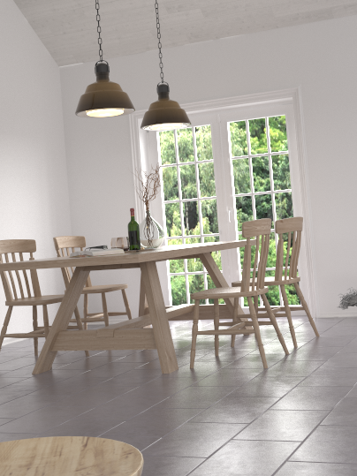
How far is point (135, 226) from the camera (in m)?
5.452
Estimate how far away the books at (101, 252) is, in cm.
504.6
